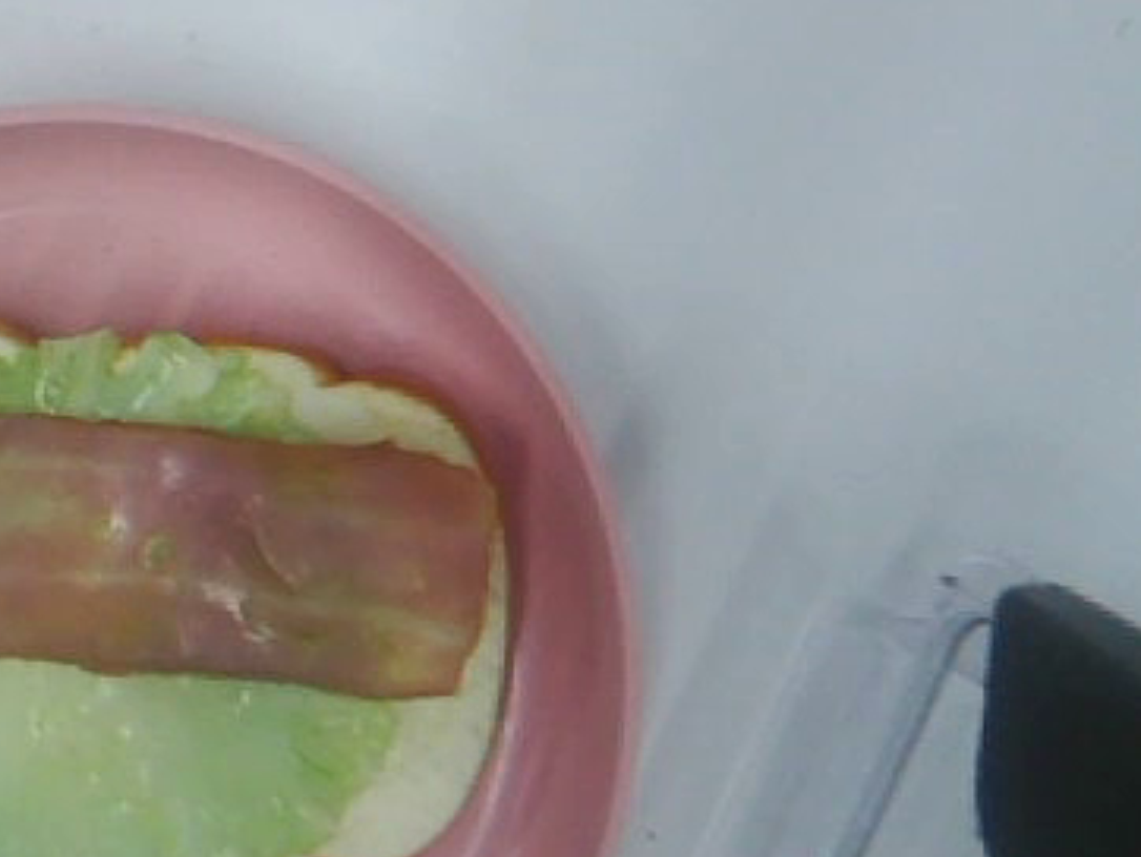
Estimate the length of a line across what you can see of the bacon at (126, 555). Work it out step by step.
Physical size ≈ 4.3 cm
Opposite edges: (116, 672), (139, 428)
Apparent size = √((139 - 116)² + (672 - 428)²) = 245 px
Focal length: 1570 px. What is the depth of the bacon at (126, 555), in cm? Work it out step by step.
Distance from the camera = focal length × physical size / apparent size = 1570 × 4.3 / 245 = 27.6 cm
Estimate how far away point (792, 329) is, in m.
0.34
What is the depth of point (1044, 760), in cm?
11.1
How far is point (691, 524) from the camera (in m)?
0.33
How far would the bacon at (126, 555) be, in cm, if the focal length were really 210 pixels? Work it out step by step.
Distance from the camera = focal length × physical size / apparent size = 210 × 4.3 / 245 = 3.7 cm
